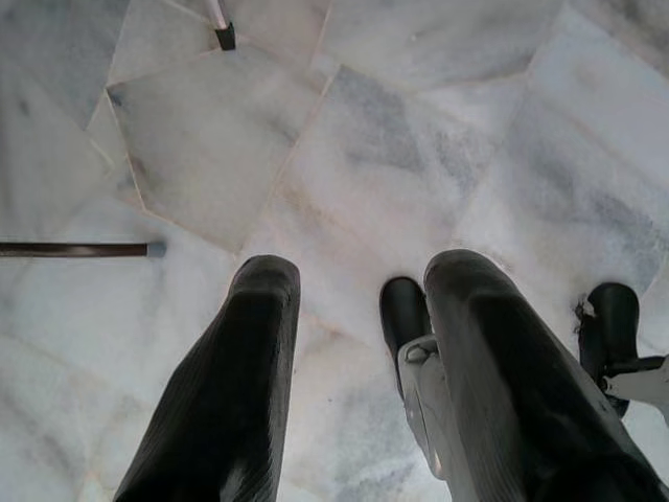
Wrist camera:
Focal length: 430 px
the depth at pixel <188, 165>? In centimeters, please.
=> The camera is 63.2 cm from pixel <188, 165>.
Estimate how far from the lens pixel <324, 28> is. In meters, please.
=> 0.614 m, roughly.
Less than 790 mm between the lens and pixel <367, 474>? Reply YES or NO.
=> YES
